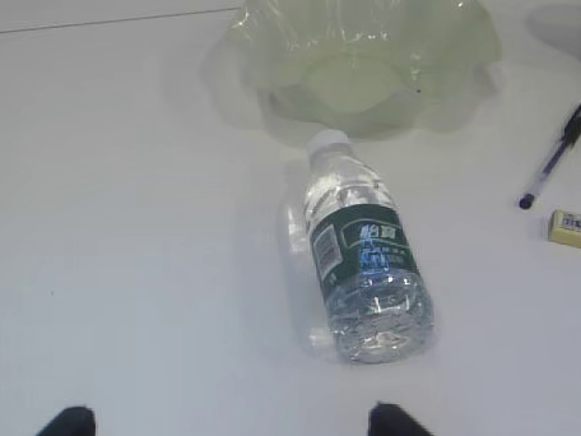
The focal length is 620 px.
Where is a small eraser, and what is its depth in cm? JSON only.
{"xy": [576, 228], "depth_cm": 43.2}
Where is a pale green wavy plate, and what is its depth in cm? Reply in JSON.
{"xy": [370, 52], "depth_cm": 58.7}
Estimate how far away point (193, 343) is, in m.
0.404
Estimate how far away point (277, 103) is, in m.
0.553
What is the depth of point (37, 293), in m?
0.436
